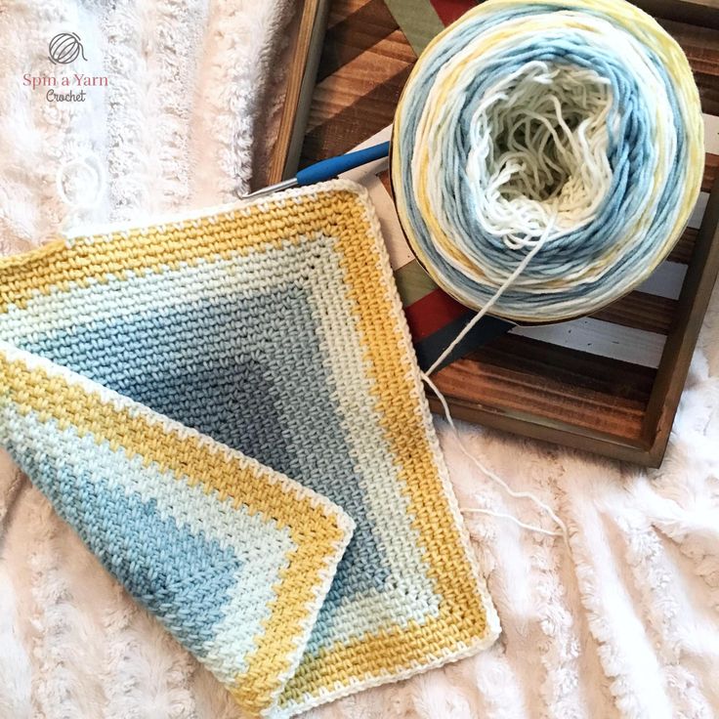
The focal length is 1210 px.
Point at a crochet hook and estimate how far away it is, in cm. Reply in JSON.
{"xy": [325, 169], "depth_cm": 62.3}
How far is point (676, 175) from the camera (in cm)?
54.2
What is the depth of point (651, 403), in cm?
62.8
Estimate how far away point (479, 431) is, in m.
0.648
